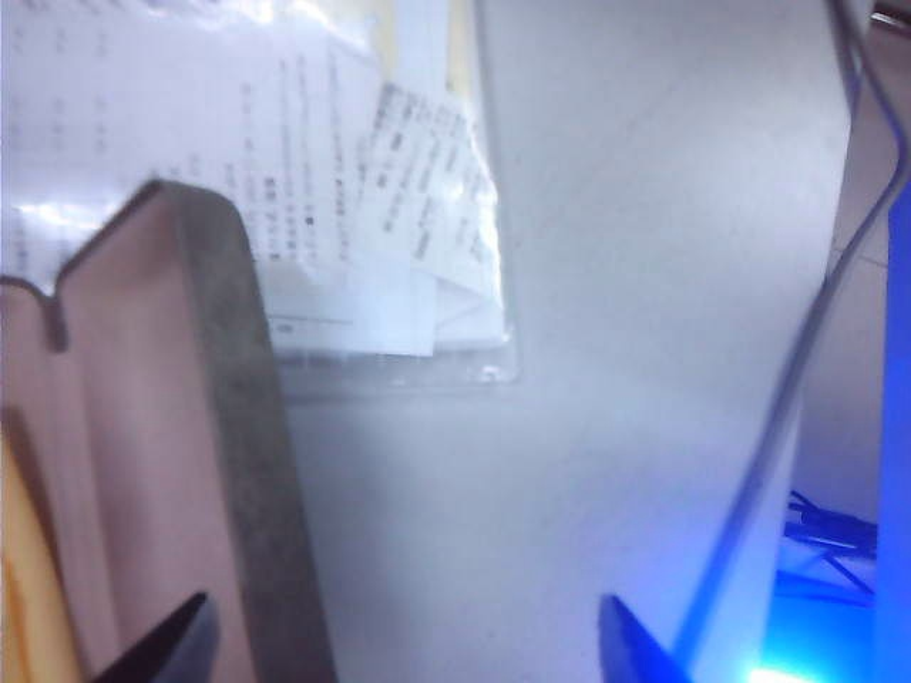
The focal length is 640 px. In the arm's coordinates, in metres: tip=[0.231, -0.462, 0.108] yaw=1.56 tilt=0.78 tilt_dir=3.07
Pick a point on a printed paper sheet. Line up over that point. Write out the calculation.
Printed paper sheet: at (370, 199)
Where the gripper would land: (409, 568)
Offset right in the picture ≈ -0.015 m
Offset up in the picture ≈ 0.098 m
Picture right, in the arm's axes = (cos(yaw), sin(yaw)) = (cos(1.56), sin(1.56)) = (0.011, 1.000)
Picture up, in the arm's axes = (-sin(yaw), cos(yaw)) = (-1.000, 0.011)
Move = offset right × picture right + offset up × picture up = -0.015 × (0.011, 1.000) + 0.098 × (-1.000, 0.011) = (-0.098, -0.014) m
Goal = tip + move = (0.231, -0.462) + (-0.098, -0.014) = (0.133, -0.476) m
Distance to move = √((-0.098)² + (-0.014)²) = 0.099 m
Lined up before the move (within 0.02 m)? 0.099 ≥ 0.02, so no
